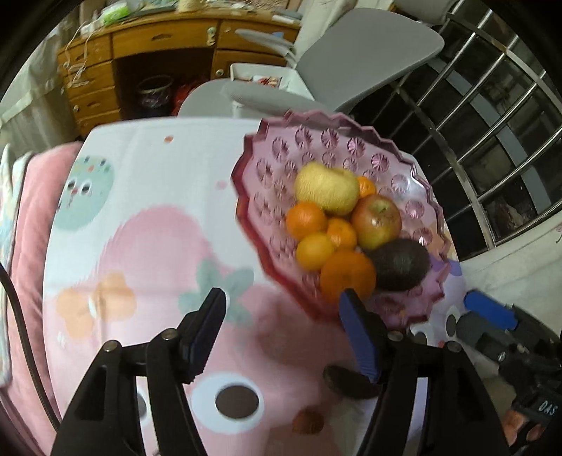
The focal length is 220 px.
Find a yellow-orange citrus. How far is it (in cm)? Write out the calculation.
Location: (314, 251)
Edges: (301, 267), (326, 234)
Span in the image = sqrt((326 - 301)^2 + (267 - 234)^2) = 41 px
Physical span ≈ 3.6 cm
Distance from the camera = focal length * physical span / span in the image = 220 * 3.6 / 41 = 19.3 cm
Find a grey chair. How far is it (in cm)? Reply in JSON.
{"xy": [351, 60], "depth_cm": 40.9}
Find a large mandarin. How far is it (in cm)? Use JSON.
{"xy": [348, 275], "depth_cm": 15.2}
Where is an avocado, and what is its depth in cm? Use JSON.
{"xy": [400, 265], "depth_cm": 18.0}
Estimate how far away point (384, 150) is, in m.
0.27
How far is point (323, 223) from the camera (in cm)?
20.0
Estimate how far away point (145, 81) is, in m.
0.88
